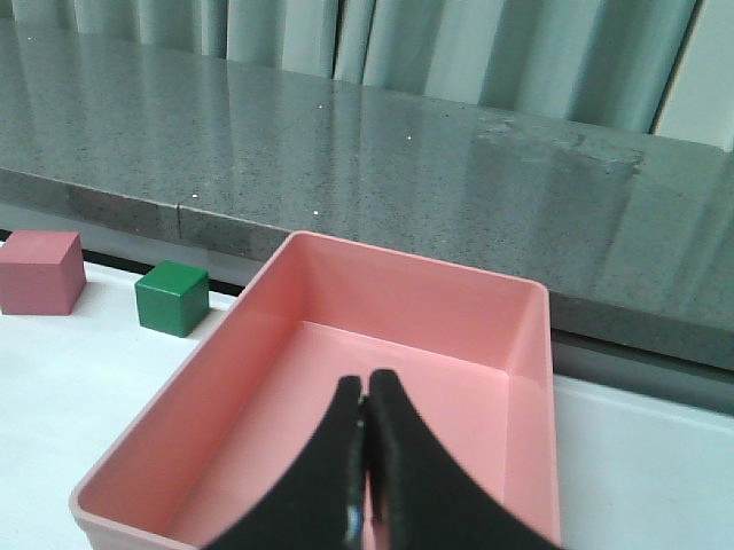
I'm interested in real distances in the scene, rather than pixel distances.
* **the spot at <177, 354> / the spot at <185, 199> distance:** 16 cm
* **point-to-point distance the spot at <637, 509>–the spot at <212, 126>:** 64 cm
* **the spot at <185, 199> camera distance:** 57 cm
* **the spot at <212, 126> observed depth:** 75 cm
